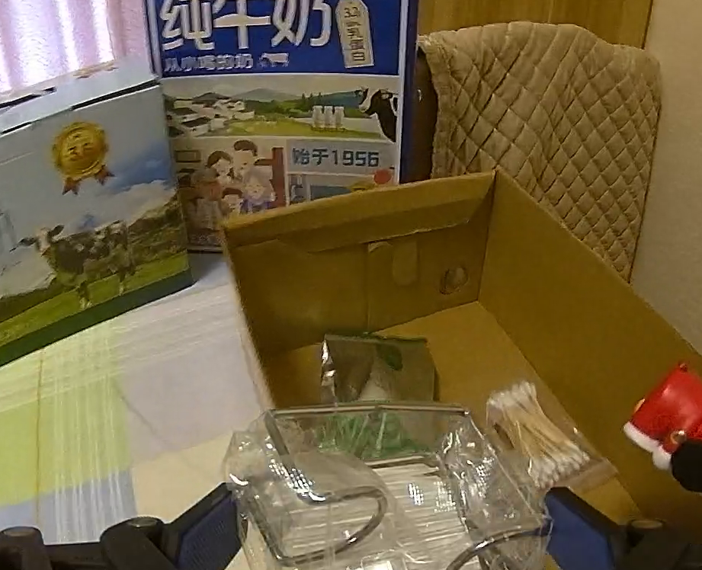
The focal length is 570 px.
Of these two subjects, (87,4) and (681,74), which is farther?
(87,4)

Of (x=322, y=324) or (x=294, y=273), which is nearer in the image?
(x=294, y=273)

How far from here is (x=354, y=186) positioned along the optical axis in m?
0.507

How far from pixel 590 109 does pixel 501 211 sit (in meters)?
0.364

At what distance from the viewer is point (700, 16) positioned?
62.2 cm

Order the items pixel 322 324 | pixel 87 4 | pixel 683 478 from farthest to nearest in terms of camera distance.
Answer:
pixel 87 4 → pixel 322 324 → pixel 683 478

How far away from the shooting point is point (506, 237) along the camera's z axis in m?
0.433

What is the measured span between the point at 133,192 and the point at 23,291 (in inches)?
5.03

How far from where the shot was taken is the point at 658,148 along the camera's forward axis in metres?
0.766

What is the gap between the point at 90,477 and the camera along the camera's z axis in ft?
1.187

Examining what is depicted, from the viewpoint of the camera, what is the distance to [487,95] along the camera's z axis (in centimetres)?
61.2

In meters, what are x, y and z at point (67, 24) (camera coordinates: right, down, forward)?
(-0.657, -0.617, 1.103)

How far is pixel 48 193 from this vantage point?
40.4 cm

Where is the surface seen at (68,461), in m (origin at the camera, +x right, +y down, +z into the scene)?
(-0.213, 0.124, 0.372)

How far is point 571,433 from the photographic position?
1.260 ft

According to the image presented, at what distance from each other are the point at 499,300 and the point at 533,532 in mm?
354

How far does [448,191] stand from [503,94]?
0.897 feet

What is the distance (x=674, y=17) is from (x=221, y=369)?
2.497ft

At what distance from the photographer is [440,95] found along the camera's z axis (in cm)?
56.8

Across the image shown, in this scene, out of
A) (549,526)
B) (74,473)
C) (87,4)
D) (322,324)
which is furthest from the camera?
(87,4)

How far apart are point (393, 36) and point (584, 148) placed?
0.397 metres

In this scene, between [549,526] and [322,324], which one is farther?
[322,324]

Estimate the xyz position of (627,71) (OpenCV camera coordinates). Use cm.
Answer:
(36.6, -30.3, 67.3)
